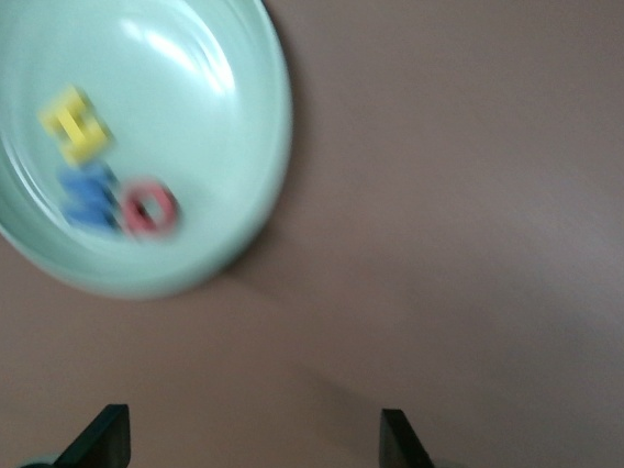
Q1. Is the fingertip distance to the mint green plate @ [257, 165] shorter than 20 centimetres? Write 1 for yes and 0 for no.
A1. 1

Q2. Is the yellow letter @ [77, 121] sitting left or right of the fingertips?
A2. Left.

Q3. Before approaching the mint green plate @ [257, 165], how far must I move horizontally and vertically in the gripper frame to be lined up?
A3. 0.4 centimetres to the left; 11.2 centimetres up.

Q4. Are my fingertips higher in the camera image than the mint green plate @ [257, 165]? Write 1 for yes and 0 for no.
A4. 0.

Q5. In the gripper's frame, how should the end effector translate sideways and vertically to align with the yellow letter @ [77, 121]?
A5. 11.0 centimetres to the left; 14.0 centimetres up.

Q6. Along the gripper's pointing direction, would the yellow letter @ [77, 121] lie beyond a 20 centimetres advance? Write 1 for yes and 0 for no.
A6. 0

